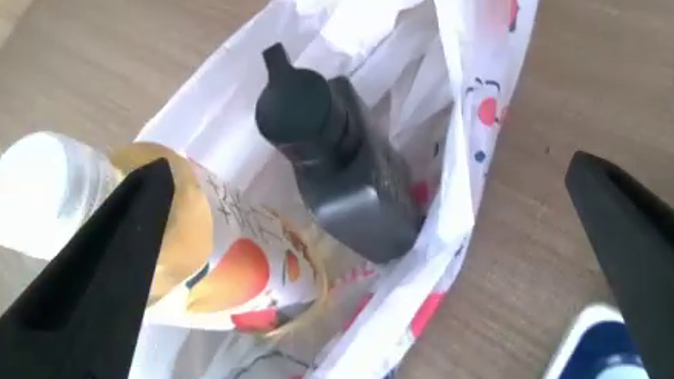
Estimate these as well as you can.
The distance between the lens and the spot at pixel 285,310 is 26 centimeters.
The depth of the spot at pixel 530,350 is 25 centimeters.
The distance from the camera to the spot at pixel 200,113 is 33 centimeters.
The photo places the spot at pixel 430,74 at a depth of 31 centimeters.
